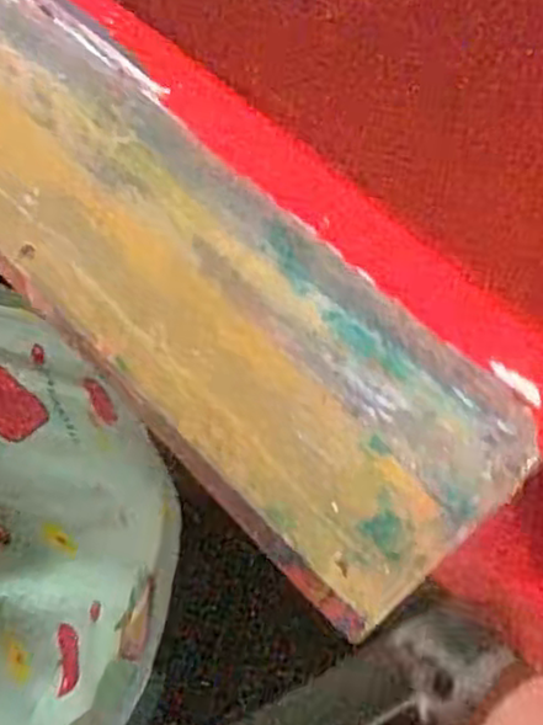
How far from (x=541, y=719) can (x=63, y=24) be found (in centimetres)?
31.9

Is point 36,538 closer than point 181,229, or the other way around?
point 181,229

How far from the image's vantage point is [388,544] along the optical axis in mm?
297

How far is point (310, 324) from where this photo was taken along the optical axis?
0.303 metres

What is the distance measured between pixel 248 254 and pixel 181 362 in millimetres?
49

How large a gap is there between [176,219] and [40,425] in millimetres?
143

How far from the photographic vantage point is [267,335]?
310mm

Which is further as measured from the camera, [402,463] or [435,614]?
[435,614]

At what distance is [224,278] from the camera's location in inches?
12.37

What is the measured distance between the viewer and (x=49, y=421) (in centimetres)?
41.3

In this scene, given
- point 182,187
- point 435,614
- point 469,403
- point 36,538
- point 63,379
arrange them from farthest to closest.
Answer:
point 435,614 → point 63,379 → point 36,538 → point 182,187 → point 469,403

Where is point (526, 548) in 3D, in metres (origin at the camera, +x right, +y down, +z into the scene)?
(0.086, 0.063, 0.305)

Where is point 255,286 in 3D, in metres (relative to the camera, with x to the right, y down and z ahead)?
(-0.006, -0.028, 0.311)

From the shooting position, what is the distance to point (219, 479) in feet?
1.043

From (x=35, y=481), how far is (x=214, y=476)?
0.349ft

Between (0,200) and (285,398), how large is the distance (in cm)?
15.0

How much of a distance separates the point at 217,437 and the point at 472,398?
0.304 ft

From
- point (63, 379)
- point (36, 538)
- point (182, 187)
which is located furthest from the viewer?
point (63, 379)

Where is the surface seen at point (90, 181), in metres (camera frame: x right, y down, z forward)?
(-0.073, -0.073, 0.331)

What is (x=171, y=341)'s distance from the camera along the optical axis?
32.2 cm

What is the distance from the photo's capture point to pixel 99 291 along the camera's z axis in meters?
0.332

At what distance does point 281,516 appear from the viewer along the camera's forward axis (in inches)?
12.20

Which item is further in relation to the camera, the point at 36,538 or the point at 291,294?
the point at 36,538
